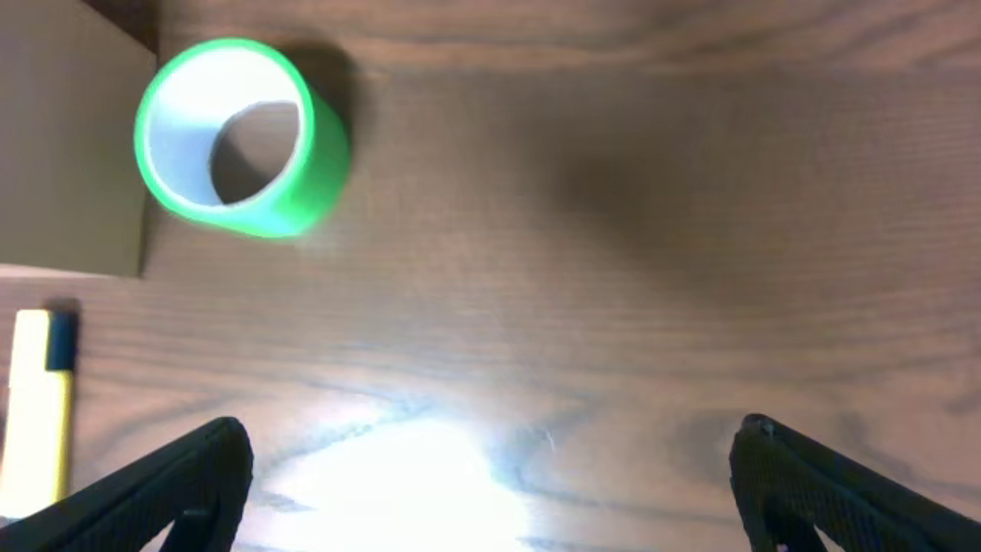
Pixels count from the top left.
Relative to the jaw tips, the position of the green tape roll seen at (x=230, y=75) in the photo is higher.
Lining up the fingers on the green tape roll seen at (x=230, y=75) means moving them 0.132 metres to the left and 0.058 metres up.
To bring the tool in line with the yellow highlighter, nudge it left.
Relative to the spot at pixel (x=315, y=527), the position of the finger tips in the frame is higher.
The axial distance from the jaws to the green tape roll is 0.199 metres.
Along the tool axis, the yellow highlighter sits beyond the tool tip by 0.150 metres.
